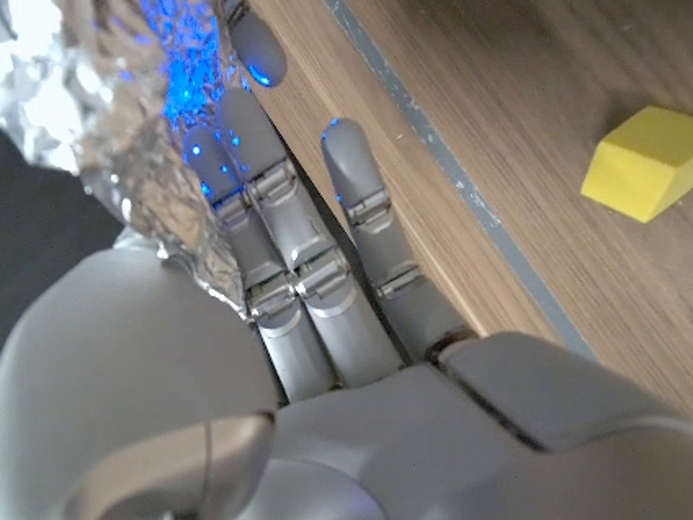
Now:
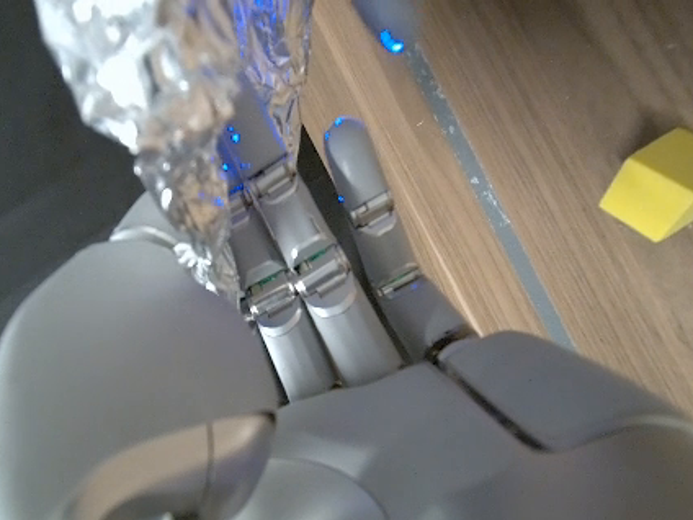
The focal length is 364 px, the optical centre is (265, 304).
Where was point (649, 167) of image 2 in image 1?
[623, 147]
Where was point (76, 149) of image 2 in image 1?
[76, 200]
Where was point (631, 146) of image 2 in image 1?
[604, 129]
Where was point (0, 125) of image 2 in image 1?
[5, 185]
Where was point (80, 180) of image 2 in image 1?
[82, 229]
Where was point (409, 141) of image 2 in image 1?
[392, 155]
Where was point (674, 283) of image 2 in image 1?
[675, 264]
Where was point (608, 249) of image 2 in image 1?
[602, 237]
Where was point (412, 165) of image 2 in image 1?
[398, 178]
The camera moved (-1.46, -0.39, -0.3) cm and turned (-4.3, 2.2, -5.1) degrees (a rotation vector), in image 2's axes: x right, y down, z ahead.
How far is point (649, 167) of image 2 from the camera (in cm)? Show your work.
Match in image 1: (623, 147)
Lens distortion: small, but non-square pixels can throw off triangulation
Depth by eye ≈ 14.0 cm
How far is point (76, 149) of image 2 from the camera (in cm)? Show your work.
Match in image 1: (76, 200)
Lens distortion: small, but non-square pixels can throw off triangulation
Depth by eye ≈ 51.2 cm
